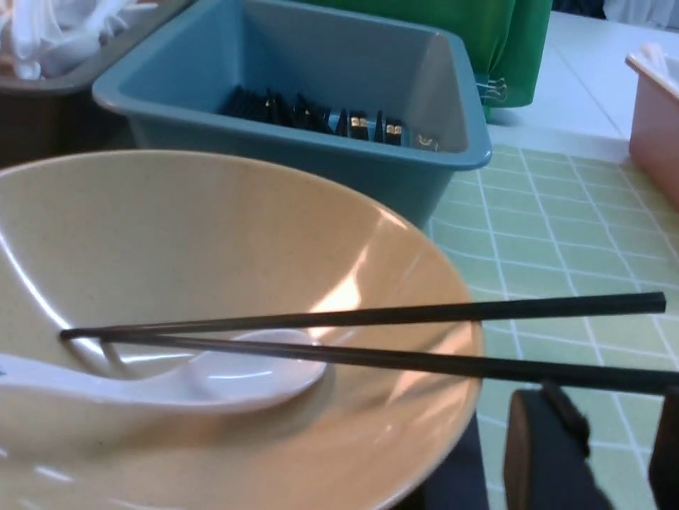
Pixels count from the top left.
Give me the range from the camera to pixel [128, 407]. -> 10.7 inches
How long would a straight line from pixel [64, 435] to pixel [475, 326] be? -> 6.6 inches
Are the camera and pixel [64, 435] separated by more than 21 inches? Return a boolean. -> False
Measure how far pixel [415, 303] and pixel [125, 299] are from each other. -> 5.4 inches
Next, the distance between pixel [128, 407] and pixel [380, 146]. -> 7.3 inches
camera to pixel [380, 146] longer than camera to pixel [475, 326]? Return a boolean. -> True
